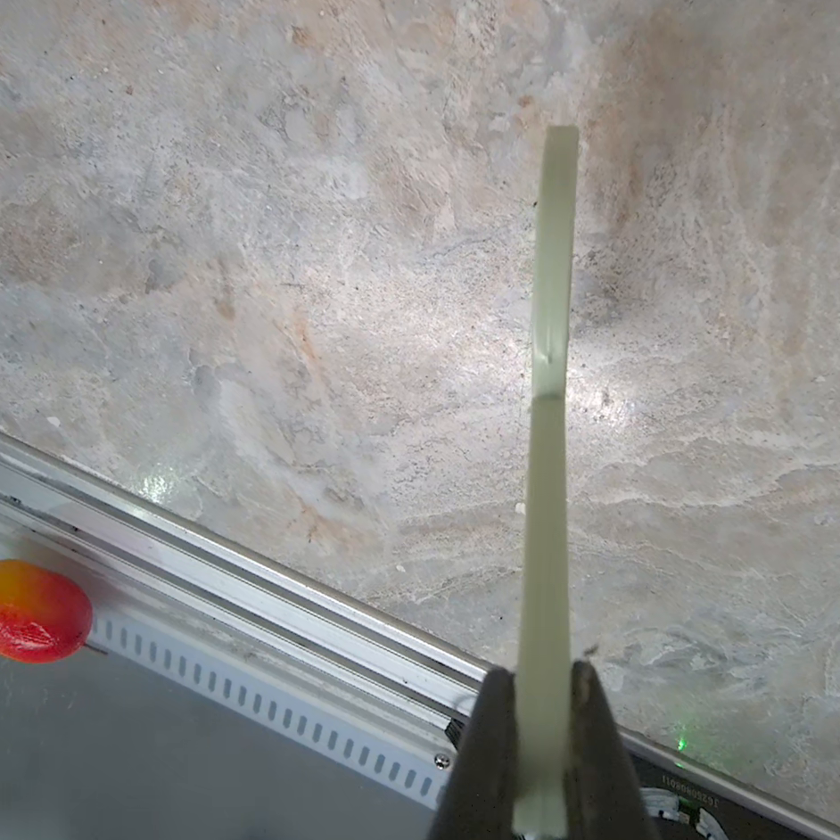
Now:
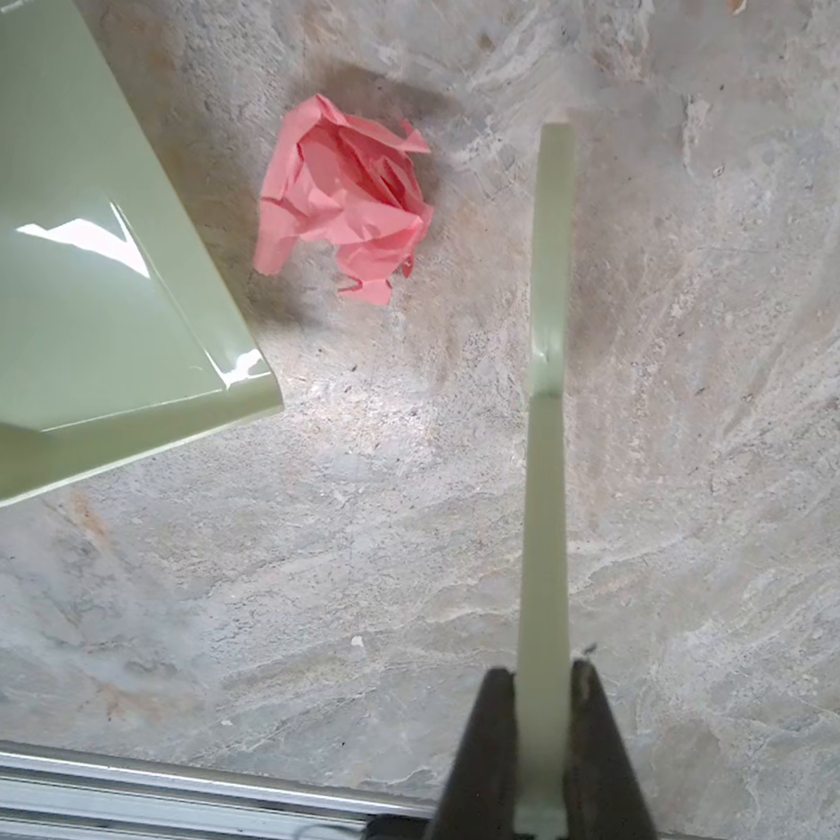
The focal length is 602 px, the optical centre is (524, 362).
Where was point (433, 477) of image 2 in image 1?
[607, 334]
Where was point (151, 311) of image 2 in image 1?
[363, 136]
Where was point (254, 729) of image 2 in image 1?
[423, 581]
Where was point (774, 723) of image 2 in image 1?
out of view
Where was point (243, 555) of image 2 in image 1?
[426, 396]
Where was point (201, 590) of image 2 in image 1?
[388, 426]
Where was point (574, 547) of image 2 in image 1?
[759, 444]
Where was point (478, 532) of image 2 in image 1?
[650, 404]
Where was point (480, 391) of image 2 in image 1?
[663, 235]
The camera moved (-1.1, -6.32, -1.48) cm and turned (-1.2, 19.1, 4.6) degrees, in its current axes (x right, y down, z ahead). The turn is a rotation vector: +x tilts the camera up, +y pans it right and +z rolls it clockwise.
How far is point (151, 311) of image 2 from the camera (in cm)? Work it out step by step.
In image 1: (363, 136)
Lens distortion: small, but non-square pixels can throw off triangulation
Depth by eye ≈ 21.9 cm
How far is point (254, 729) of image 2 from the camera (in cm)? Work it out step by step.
In image 1: (423, 581)
Lens distortion: small, but non-square pixels can throw off triangulation
Depth by eye ≈ 31.1 cm
